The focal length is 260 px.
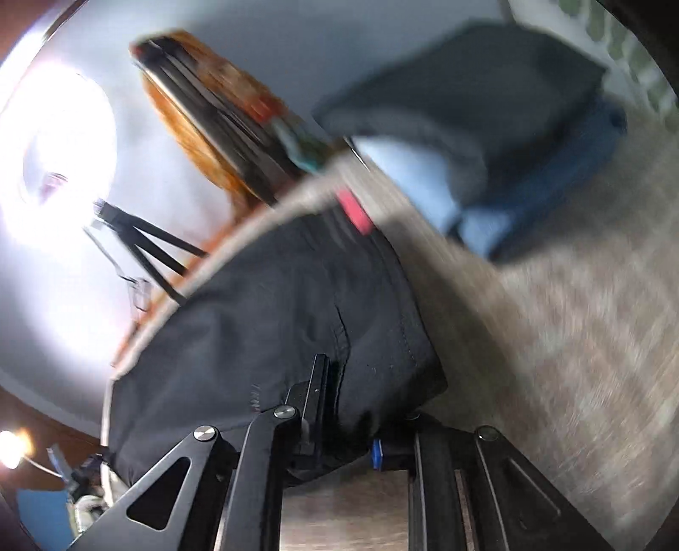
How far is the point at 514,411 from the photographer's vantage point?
0.285 feet

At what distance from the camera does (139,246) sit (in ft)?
0.92

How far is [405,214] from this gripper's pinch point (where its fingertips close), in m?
0.12

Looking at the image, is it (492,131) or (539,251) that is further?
(539,251)

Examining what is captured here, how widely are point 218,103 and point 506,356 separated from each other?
1.100 feet

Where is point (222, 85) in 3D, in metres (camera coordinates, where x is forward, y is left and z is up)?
(0.198, 0.131, 0.226)

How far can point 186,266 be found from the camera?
36.8 cm

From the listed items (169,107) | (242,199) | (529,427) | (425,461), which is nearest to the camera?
(425,461)

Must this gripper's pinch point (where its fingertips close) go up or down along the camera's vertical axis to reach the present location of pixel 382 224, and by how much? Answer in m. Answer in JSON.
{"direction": "up", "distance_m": 0.086}

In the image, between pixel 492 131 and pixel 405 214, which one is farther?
pixel 405 214

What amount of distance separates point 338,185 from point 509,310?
0.20 metres

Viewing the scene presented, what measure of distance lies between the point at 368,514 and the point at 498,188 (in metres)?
0.16

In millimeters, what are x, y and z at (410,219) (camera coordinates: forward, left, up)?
(176, -48, 51)

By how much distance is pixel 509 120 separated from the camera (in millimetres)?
91

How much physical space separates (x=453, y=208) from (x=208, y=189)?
0.34m

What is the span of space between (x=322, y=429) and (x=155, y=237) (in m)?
0.39

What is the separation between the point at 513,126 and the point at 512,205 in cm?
4.2

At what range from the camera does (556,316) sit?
0.311 feet

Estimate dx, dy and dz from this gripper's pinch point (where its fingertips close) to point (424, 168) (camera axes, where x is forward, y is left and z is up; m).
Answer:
(0.022, -0.052, 0.116)

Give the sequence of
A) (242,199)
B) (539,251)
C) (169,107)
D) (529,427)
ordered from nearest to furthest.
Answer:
1. (529,427)
2. (539,251)
3. (169,107)
4. (242,199)

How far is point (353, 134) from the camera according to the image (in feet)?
0.72

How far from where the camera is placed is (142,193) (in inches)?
11.73

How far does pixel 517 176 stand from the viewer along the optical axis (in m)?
0.09

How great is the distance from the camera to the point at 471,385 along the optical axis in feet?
0.34

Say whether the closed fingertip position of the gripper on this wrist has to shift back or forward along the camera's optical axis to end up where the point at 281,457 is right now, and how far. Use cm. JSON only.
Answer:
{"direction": "back", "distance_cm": 6.7}

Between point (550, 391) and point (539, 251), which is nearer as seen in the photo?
point (550, 391)

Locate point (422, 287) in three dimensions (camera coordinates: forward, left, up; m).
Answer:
(0.144, -0.045, 0.003)
